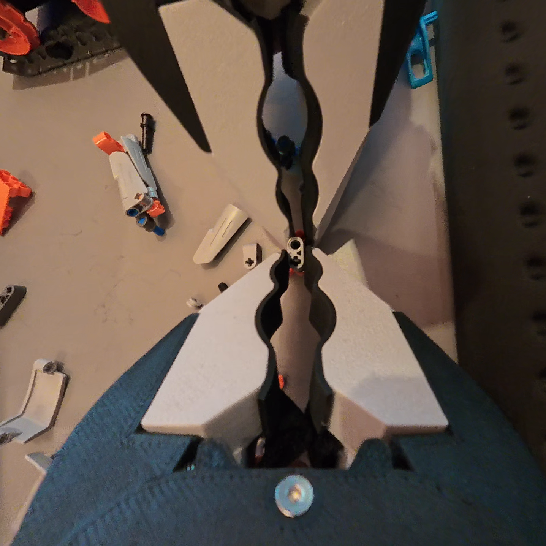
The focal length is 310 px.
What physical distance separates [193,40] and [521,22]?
148 millimetres

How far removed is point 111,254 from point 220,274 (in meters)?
0.08

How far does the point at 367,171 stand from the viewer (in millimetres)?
163

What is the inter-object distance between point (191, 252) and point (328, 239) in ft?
0.27

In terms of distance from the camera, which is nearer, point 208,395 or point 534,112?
point 208,395

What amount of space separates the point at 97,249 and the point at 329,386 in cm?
19.2

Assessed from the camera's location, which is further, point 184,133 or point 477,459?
point 184,133

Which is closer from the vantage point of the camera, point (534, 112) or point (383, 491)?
point (383, 491)

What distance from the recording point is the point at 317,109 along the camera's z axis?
11.0 centimetres

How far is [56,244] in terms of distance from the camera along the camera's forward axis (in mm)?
219

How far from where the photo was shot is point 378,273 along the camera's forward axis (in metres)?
0.15

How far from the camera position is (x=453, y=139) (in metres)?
0.14

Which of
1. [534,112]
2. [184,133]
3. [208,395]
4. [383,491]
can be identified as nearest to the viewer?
[383,491]

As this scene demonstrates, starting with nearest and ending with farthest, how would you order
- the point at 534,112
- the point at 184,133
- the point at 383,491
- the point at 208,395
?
the point at 383,491
the point at 208,395
the point at 534,112
the point at 184,133

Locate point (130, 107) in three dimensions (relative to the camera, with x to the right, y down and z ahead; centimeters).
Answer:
(-9.7, -11.3, 22.3)

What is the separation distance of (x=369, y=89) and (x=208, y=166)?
11.6 centimetres

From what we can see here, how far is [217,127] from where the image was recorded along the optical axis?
0.352 ft

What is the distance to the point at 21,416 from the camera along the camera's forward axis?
0.643ft

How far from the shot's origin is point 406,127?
161mm

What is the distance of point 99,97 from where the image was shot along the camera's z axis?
0.23 meters

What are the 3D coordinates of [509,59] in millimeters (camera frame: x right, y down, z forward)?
(106, -95, 132)

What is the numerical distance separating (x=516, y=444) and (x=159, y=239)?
190 millimetres

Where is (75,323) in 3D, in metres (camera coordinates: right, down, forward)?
(-0.123, 0.032, 0.202)
